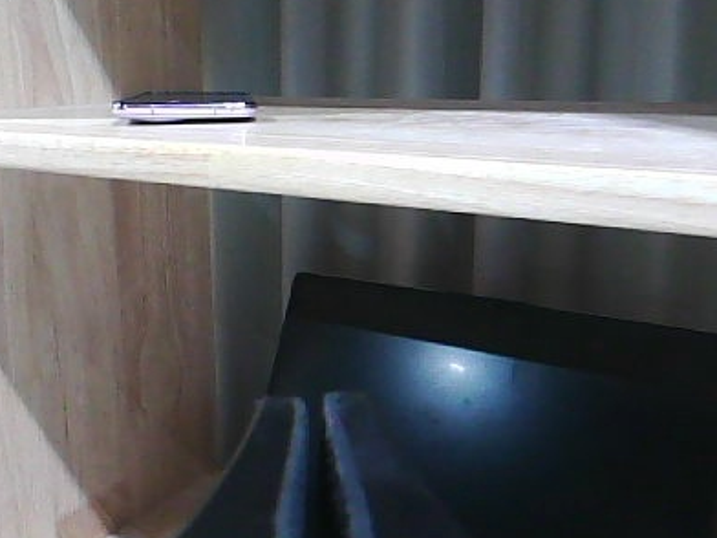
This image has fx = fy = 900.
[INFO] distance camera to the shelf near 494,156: 31 centimetres.
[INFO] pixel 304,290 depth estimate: 67 centimetres.
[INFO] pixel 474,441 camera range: 58 centimetres.
